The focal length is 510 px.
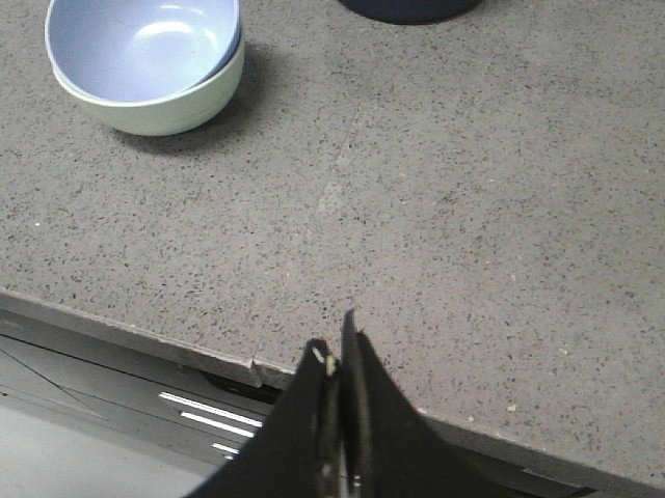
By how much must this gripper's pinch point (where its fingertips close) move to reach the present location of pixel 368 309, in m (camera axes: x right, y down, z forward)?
(0.018, 0.010, 0.182)

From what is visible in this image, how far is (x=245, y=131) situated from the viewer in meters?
0.385

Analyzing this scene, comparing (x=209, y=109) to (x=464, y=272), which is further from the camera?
(x=209, y=109)

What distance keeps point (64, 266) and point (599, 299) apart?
325mm

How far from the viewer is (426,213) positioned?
33.5 centimetres

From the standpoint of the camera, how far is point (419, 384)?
27.4cm

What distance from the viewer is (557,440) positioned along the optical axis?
0.837 feet

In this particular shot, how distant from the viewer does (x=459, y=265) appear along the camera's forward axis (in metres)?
0.312

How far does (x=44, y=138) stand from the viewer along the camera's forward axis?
0.392 m

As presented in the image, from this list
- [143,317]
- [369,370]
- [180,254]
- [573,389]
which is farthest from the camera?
[180,254]

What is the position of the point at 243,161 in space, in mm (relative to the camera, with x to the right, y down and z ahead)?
(-67, -56, 368)

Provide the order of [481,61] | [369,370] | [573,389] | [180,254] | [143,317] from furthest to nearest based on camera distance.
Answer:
[481,61], [180,254], [143,317], [573,389], [369,370]

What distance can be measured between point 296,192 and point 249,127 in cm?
7.5

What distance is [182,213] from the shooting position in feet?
1.131

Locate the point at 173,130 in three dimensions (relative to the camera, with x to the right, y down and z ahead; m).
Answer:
(-0.114, -0.076, 0.357)

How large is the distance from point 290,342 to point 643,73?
34.3cm

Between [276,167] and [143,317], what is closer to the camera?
[143,317]

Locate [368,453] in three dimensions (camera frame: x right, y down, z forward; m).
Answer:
(0.004, 0.030, 0.071)

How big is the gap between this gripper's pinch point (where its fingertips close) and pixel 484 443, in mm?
185

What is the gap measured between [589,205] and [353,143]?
0.164m

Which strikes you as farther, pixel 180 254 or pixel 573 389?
pixel 180 254

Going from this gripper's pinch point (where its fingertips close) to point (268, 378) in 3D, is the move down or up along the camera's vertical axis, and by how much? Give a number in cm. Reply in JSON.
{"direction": "down", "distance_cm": 5.0}

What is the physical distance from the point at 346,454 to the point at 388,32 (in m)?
0.409

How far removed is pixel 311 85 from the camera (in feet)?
1.346

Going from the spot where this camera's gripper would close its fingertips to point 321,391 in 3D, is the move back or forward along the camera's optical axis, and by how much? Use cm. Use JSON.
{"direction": "back", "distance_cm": 2.8}

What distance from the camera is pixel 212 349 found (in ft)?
0.952

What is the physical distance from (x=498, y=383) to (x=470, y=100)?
219mm
